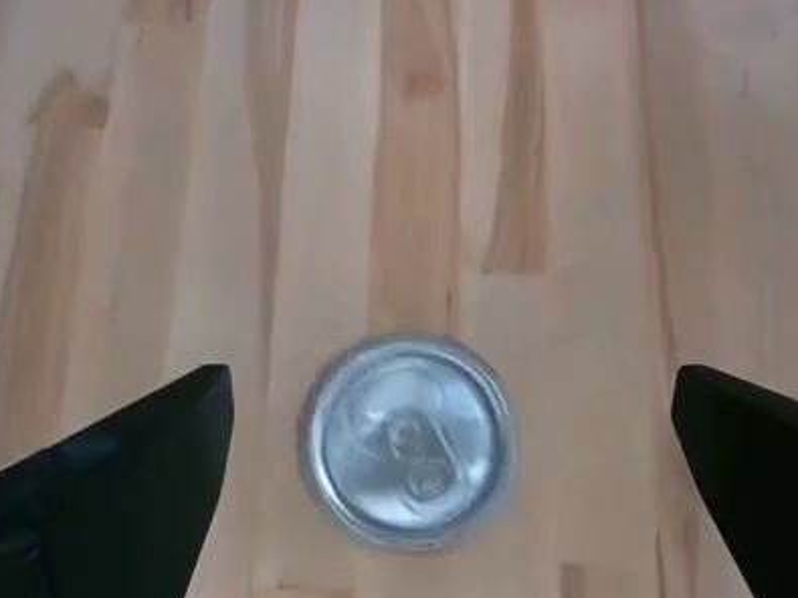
Along the gripper's pointing direction, the silver Diet Coke can at (411,441) lies ahead of the fingertips by 5.3 cm.
You point straight at the silver Diet Coke can at (411,441) after moving 1.0 cm to the left and 4.4 cm down.
